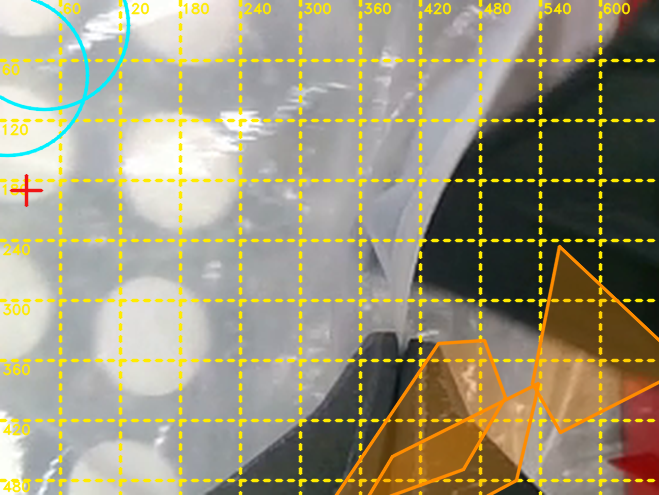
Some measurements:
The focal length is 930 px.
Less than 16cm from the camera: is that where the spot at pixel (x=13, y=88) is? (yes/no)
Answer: no
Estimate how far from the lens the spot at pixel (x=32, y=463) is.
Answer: 29.9cm
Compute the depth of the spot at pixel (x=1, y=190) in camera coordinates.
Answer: 29.2cm
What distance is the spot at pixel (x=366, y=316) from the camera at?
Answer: 31.8cm
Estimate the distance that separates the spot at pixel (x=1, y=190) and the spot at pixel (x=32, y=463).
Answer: 8.4cm
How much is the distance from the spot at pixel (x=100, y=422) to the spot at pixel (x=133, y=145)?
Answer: 8.8cm
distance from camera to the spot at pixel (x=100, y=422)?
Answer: 30.2cm
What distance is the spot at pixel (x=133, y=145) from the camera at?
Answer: 29.9cm
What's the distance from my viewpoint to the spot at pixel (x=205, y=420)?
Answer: 30.9cm
